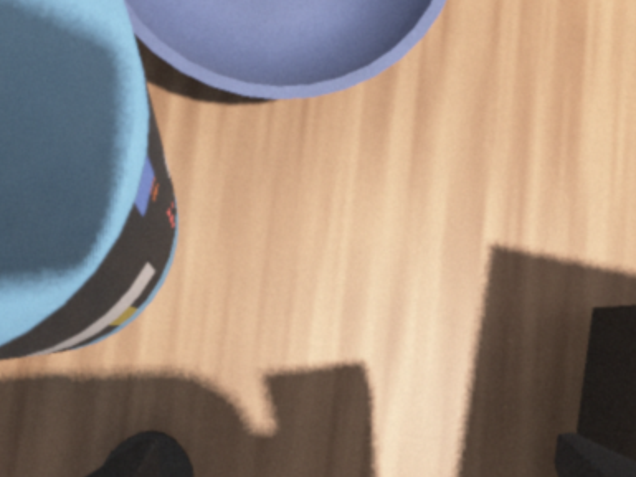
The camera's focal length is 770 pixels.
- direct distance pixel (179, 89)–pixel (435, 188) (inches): 2.8
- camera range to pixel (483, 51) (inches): 8.2
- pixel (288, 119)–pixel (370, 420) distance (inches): 3.1
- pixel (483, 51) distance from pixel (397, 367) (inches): 3.4
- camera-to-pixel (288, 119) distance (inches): 7.8
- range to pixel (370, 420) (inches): 7.6
